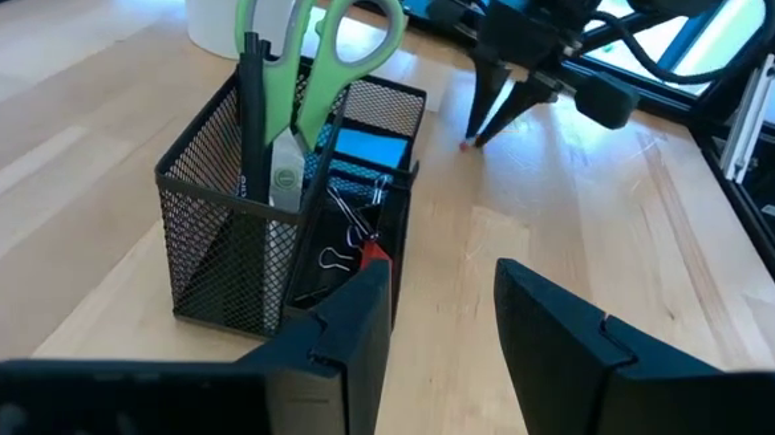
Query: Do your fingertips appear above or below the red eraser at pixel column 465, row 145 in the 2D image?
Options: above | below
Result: below
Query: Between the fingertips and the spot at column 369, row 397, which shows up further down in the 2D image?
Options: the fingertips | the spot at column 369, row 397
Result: the spot at column 369, row 397
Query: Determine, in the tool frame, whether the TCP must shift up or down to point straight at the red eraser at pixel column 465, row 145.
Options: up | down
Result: down
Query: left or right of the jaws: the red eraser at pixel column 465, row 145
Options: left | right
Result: right
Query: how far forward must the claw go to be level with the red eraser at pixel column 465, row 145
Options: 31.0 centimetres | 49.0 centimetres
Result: 31.0 centimetres
